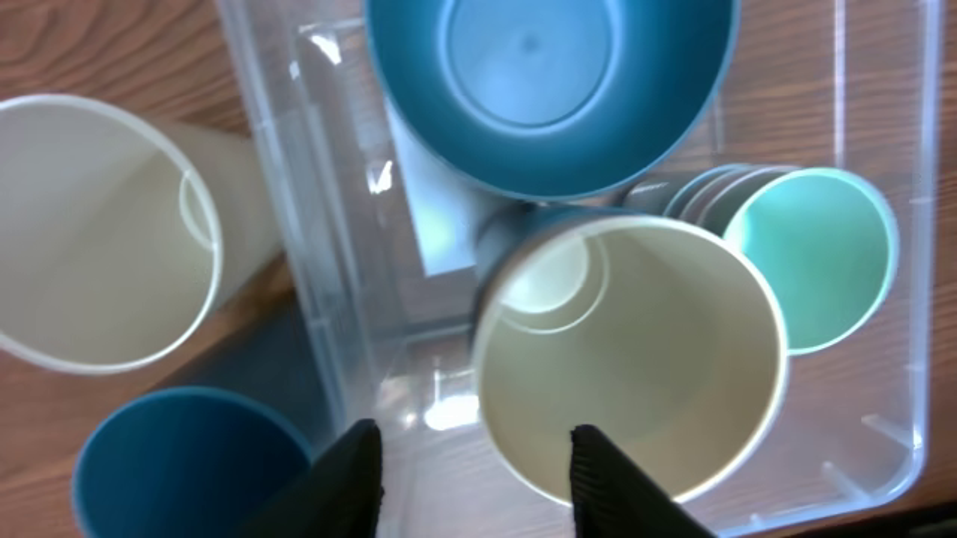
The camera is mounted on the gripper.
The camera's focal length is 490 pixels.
Operator: In a 1x2 grid whose cells are indexed by decreasing x, which cell contains the container at (826, 103), column 1 or column 0?
Robot: column 0
Operator: Relative to the grey-blue cup at (549, 90), is a leftward gripper move in the camera view a move toward or away from it?
Robot: away from
